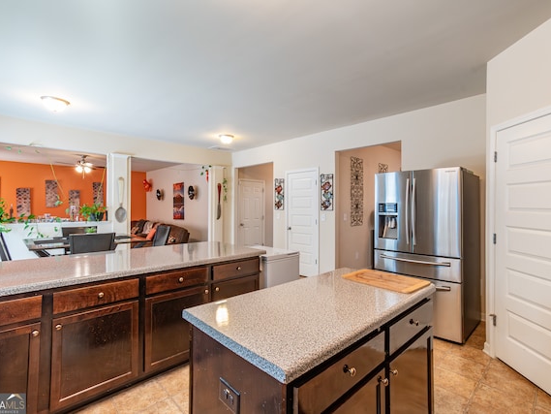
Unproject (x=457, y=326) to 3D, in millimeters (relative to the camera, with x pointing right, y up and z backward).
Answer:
(1755, -1149, -2685)

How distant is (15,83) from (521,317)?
5232mm

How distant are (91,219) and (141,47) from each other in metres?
3.57

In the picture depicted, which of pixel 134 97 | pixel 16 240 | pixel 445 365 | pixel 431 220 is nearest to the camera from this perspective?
pixel 445 365

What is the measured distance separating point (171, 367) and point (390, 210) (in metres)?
2.63

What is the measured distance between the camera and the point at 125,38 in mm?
2161

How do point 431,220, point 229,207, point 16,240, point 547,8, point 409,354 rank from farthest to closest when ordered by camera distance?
point 229,207
point 16,240
point 431,220
point 547,8
point 409,354

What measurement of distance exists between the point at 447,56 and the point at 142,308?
10.6ft

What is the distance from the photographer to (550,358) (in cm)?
196

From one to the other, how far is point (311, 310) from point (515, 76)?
2607 millimetres

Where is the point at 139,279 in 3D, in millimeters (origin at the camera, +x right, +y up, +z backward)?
(-950, -508, -1933)

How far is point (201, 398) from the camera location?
1105 millimetres

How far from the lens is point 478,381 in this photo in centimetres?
213

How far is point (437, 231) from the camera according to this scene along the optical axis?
110 inches

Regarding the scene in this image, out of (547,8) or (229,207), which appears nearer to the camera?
(547,8)

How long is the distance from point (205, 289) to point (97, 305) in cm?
76

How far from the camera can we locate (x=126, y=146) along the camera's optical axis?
16.7ft

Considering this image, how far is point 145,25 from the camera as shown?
2.02 meters

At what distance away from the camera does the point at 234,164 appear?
260 inches

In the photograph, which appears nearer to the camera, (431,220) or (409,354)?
(409,354)

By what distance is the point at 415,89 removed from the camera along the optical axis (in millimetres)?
3095

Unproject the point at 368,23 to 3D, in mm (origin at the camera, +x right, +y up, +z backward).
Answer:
(671, 1325, -2010)

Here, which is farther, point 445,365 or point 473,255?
point 473,255
